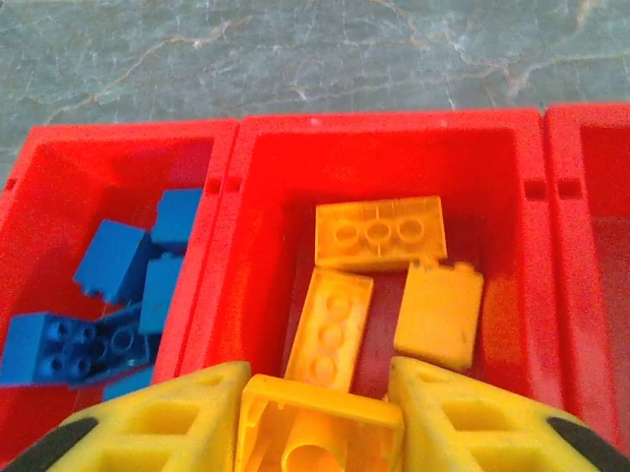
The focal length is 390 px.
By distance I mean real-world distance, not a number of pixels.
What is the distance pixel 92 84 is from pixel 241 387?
1.132ft

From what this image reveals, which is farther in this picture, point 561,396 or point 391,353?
point 391,353

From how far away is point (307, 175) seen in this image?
0.186m

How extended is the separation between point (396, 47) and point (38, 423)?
31.1cm

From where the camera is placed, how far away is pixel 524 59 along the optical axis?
24.0 centimetres

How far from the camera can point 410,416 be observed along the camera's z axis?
0.241ft

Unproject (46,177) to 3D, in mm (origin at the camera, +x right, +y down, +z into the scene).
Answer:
(-141, -29, 198)

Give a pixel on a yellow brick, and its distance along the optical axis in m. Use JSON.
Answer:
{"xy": [320, 428], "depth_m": 0.076}

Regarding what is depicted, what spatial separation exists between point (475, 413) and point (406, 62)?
24.2 centimetres

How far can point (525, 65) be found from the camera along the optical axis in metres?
0.238

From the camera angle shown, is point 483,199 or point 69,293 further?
point 69,293

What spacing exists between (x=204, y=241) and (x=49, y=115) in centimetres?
27.6

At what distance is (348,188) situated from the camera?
194 mm

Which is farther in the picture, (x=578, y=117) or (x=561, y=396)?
(x=578, y=117)

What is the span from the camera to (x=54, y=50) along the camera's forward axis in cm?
36.0

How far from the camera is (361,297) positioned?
0.624 feet

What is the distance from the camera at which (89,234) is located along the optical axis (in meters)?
0.224

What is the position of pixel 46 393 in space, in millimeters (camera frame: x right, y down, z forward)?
(-145, 86, 202)
